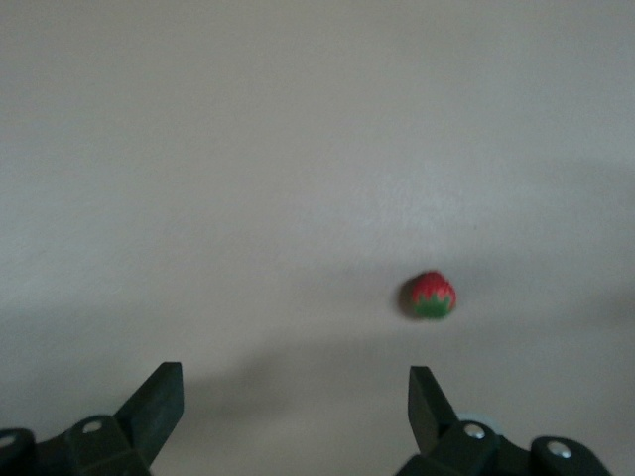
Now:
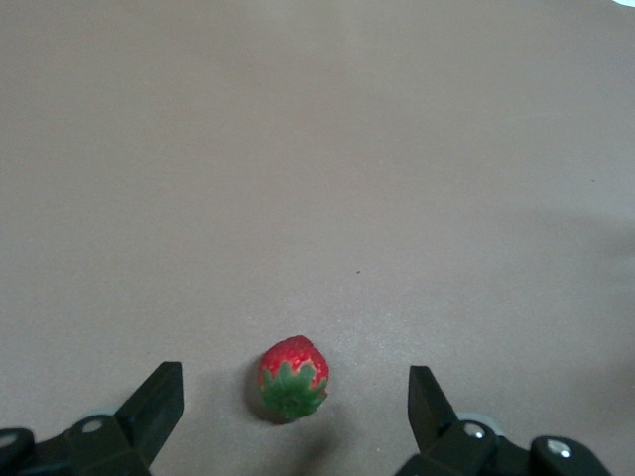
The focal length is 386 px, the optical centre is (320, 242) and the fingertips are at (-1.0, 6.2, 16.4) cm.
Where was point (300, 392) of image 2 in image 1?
[441, 311]
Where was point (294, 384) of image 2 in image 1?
[439, 306]
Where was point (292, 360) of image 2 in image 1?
[439, 292]
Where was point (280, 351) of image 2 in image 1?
[430, 284]
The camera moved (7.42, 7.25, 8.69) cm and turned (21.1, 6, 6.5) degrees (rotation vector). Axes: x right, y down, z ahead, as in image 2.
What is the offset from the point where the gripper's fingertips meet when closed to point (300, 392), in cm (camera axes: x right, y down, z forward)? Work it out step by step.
Same point in image 1: (441, 311)
Lens distortion: small
Corrected for the turn = (441, 311) rotated by (-21.1, -6, -6.5) degrees = (428, 456)
Disparity in x = 428 − 300 = 128 px
Pixels from centre = 428 − 320 = 108 px
Depth = (focal length × move right − pixels from centre × move ahead) ÷ disparity = (386 × 7.42 − 108 × 8.69) ÷ 128 = (2864.12 − 938.52) ÷ 128 = 1925.6 ÷ 128 = 15.0 cm
Right of the camera = (x − centre x) × depth ÷ focal length = (300 − 320) × 15.0 ÷ 386 = -0.8 cm
Down from the camera = (y − centre y) × depth ÷ focal length = (392 − 242) × 15.0 ÷ 386 = 5.8 cm
Offset = (right, down, depth) − fingertips = (-0.8, 5.8, 15.0) − (-1.0, 6.2, 16.4) = (0.2, -0.4, -1.4) cm
Would closing now pinch that exact spot? yes
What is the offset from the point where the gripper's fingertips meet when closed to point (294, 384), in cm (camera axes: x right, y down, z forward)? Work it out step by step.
Same point in image 1: (439, 306)
Lens distortion: small
Corrected for the turn = (439, 306) rotated by (-21.1, -6, -6.5) degrees = (424, 450)
Disparity in x = 424 − 294 = 130 px
Pixels from centre = 424 − 320 = 104 px
Depth = (focal length × move right − pixels from centre × move ahead) ÷ disparity = (386 × 7.42 − 104 × 8.69) ÷ 130 = (2864.12 − 903.76) ÷ 130 = 1960.36 ÷ 130 = 15.1 cm
Right of the camera = (x − centre x) × depth ÷ focal length = (294 − 320) × 15.1 ÷ 386 = -1.0 cm
Down from the camera = (y − centre y) × depth ÷ focal length = (384 − 242) × 15.1 ÷ 386 = 5.6 cm
Offset = (right, down, depth) − fingertips = (-1.0, 5.6, 15.1) − (-1.0, 6.2, 16.4) = (0.0, -0.6, -1.3) cm
Would closing now pinch that exact spot? yes
